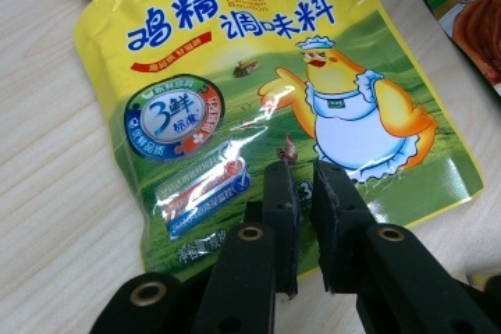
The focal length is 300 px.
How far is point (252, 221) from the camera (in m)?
0.071
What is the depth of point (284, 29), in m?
0.147
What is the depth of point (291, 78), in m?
0.125
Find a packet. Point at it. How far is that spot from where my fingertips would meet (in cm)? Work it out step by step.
Where the fingertips would meet: pixel (301, 187), depth ≈ 11.4 cm
Packet: pixel (241, 84), depth ≈ 12.5 cm
Forward = object depth - fingertip depth = 12.5 - 11.4 = 1.1 cm
Right of the fingertips ≈ -2.4 cm
Down from the fingertips ≈ -4.2 cm
Distance = √(forward² + right² + down²) = √(1.1² + (-2.4)² + (-4.2)²) = 5.0 cm
